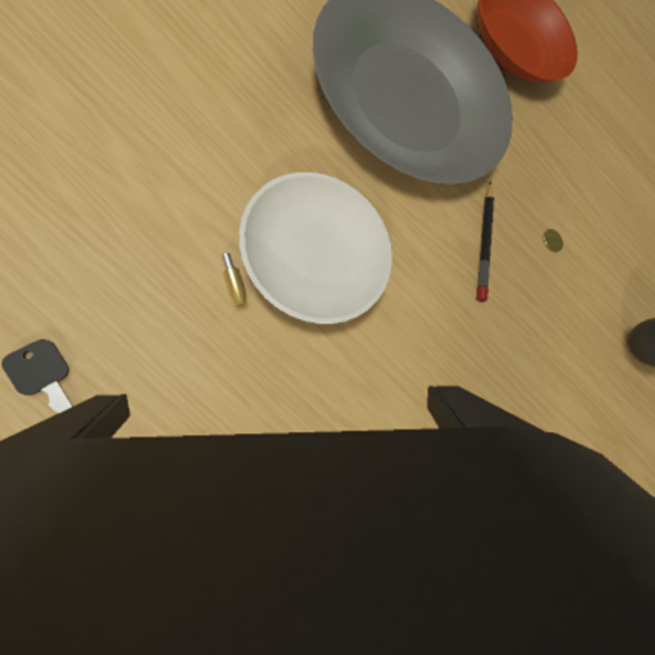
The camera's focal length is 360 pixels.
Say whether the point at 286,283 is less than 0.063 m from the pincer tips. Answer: No
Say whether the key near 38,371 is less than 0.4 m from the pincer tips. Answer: Yes
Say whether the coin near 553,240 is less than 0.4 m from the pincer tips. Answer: Yes
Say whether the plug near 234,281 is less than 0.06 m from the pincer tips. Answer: No
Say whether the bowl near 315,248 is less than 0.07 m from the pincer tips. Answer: No
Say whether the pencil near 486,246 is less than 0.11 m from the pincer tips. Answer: No
